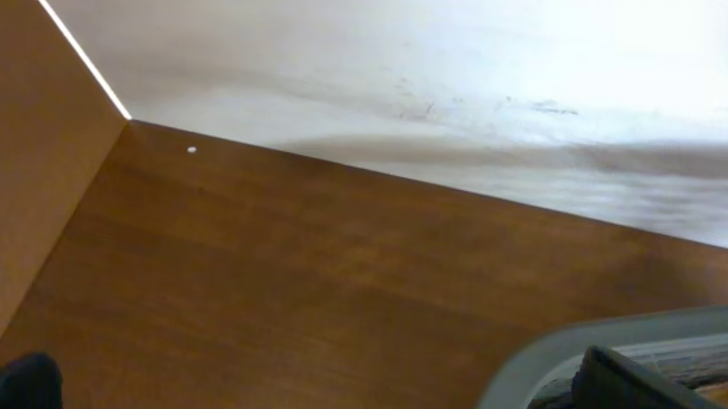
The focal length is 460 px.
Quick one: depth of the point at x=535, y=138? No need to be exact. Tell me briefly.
Somewhere near 451 mm.
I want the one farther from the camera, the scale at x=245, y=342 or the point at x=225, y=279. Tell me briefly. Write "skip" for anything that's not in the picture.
skip
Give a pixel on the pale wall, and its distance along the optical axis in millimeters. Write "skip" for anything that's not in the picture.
x=459, y=60, 392 mm
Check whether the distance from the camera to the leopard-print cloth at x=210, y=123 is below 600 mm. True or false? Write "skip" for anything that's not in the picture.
skip
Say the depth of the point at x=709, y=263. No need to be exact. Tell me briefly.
519 mm from the camera.
